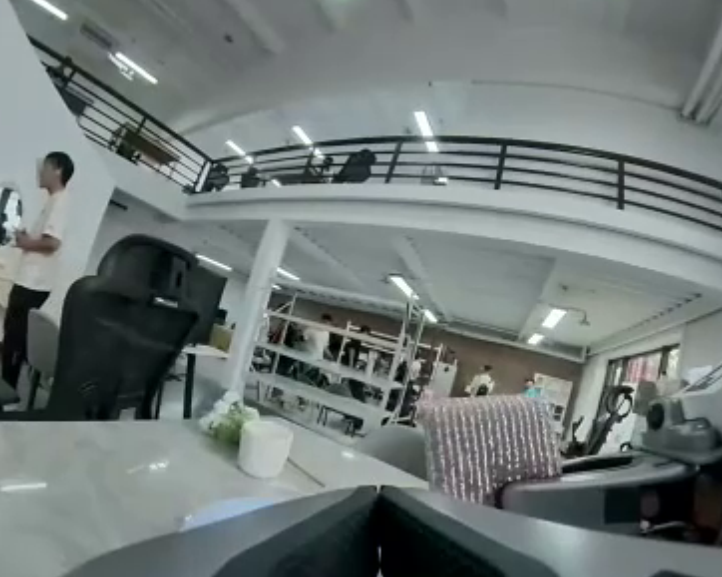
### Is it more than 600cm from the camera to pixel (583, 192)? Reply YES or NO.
NO

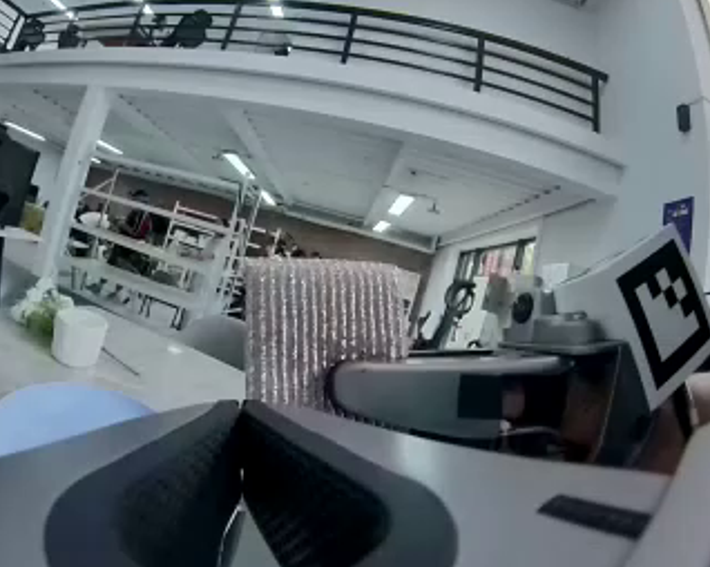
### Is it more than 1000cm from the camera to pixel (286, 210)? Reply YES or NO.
NO

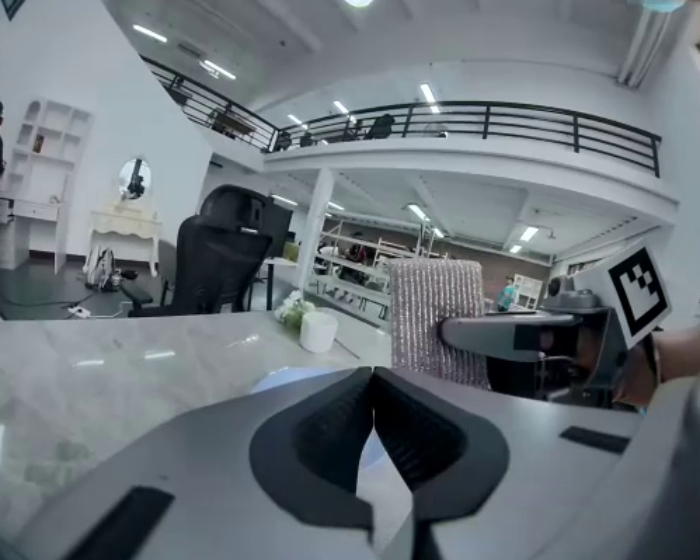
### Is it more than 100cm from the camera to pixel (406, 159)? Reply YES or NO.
YES

